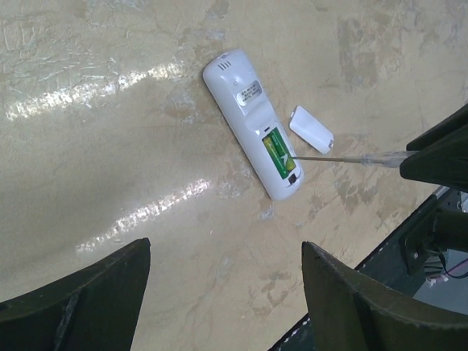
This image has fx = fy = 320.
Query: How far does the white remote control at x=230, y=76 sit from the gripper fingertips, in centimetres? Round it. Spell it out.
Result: sixteen centimetres
